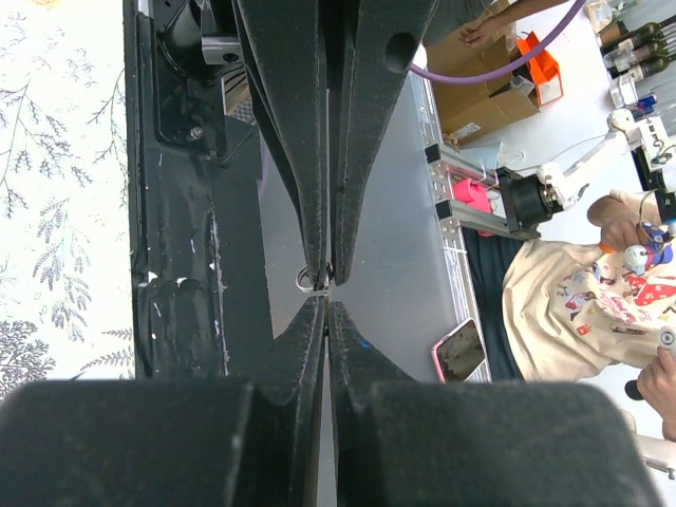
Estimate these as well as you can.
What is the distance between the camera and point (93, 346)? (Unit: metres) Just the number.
0.293
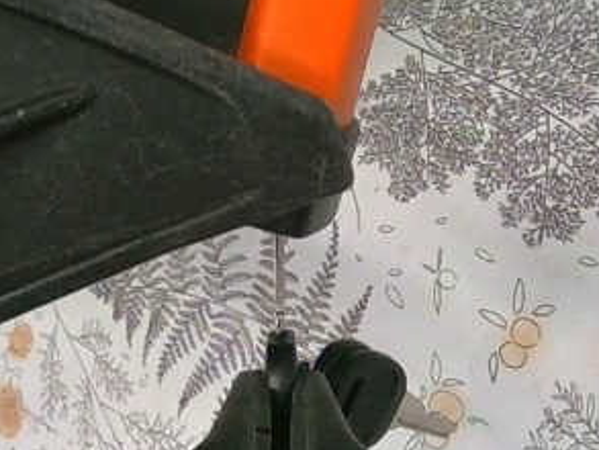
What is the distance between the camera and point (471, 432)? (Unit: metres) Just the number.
0.251
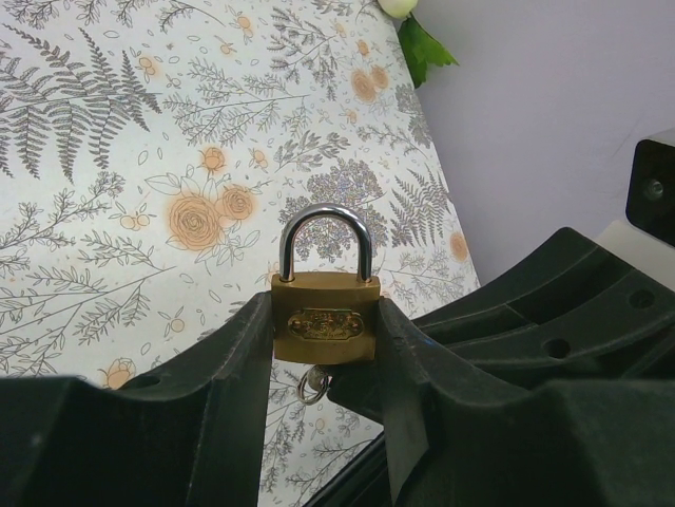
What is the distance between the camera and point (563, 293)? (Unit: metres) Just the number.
0.168
